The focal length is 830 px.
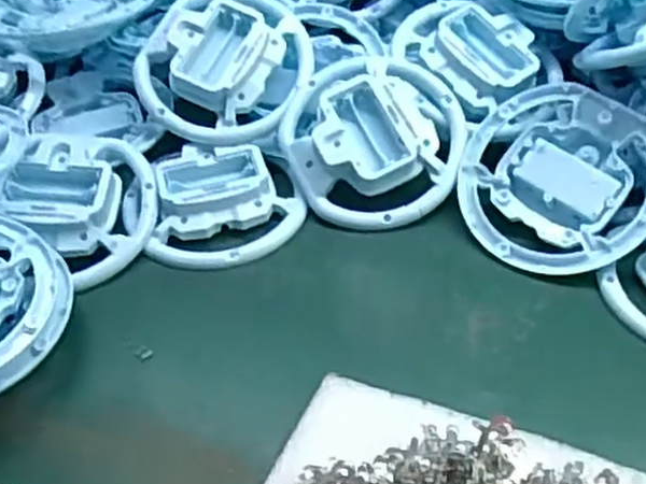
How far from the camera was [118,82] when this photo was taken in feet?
1.829

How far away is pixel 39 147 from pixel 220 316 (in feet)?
0.456

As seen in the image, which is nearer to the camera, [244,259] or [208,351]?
[208,351]

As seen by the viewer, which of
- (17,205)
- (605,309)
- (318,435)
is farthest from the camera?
(17,205)

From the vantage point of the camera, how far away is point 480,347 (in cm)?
38.9

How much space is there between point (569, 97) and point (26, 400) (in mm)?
317

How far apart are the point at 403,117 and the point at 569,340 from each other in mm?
148

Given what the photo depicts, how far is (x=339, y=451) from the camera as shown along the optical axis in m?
0.342

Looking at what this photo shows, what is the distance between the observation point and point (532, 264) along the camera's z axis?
16.65 inches

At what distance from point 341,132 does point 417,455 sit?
19.6 cm

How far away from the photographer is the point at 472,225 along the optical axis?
1.446 feet

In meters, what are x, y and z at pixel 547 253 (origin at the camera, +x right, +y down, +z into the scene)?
(0.115, 0.006, 0.425)

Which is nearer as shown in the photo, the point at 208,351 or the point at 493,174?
the point at 208,351

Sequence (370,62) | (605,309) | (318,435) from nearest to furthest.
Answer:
(318,435)
(605,309)
(370,62)

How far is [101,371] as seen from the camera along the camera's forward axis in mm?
393

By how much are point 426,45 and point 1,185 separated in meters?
0.254

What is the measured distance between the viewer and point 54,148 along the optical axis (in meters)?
0.457

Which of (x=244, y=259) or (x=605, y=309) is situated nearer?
(x=605, y=309)

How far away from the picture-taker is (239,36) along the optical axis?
19.59 inches

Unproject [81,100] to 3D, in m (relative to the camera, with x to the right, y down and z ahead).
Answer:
(-0.157, -0.092, 0.543)

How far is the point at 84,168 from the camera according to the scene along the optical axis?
1.498 ft

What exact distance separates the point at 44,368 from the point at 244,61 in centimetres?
20.6

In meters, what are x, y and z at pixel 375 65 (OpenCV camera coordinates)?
(0.030, -0.103, 0.483)
